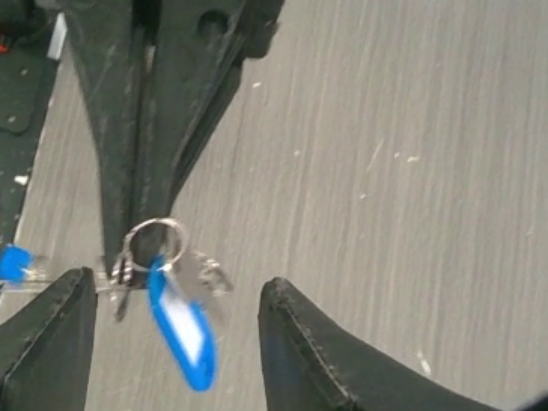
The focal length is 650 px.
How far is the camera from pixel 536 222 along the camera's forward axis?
68.2 cm

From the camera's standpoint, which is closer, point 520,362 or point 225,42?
point 225,42

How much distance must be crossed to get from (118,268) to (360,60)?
19.14 inches

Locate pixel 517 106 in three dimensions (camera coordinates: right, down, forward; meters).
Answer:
(0.242, -0.100, 0.693)

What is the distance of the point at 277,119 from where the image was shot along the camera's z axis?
0.582m

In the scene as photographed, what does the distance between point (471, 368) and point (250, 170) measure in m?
0.278

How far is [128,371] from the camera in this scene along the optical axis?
1.643 feet

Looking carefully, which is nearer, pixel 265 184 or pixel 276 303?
pixel 276 303

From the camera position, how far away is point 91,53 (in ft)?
0.507

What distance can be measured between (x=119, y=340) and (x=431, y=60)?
39.9cm

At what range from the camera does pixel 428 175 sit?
25.14 inches

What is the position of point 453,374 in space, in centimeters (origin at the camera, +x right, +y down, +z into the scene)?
(16.1, 15.4, 62.0)

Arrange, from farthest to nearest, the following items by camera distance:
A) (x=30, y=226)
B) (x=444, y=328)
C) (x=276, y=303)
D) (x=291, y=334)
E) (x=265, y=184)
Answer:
(x=444, y=328) > (x=265, y=184) > (x=30, y=226) > (x=276, y=303) > (x=291, y=334)

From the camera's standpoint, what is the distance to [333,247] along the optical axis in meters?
0.588

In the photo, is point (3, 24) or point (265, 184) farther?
point (265, 184)

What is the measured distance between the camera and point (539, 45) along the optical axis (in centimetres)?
71.7

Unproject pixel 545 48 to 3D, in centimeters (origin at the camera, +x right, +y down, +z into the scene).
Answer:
(27.9, -16.3, 71.9)

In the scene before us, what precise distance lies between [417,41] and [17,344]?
0.614 meters

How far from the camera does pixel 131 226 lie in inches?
6.98

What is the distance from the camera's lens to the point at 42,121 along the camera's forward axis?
0.500 m

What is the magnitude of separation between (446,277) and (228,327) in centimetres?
22.0

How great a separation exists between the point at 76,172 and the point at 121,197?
353 millimetres

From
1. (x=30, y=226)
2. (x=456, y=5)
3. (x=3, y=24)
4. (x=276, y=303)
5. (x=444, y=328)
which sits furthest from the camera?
(x=456, y=5)
